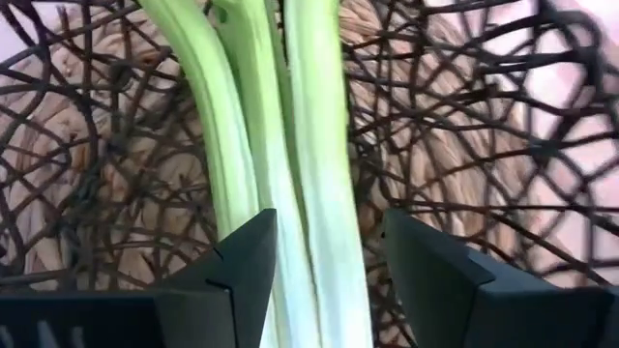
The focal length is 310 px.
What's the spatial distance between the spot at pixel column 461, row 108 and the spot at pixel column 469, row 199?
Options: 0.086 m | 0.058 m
0.058 m
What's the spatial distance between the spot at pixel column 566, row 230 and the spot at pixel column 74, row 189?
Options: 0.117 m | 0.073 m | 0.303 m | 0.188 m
0.303 m
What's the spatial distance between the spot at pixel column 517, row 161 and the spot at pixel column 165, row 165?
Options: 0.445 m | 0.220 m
0.220 m
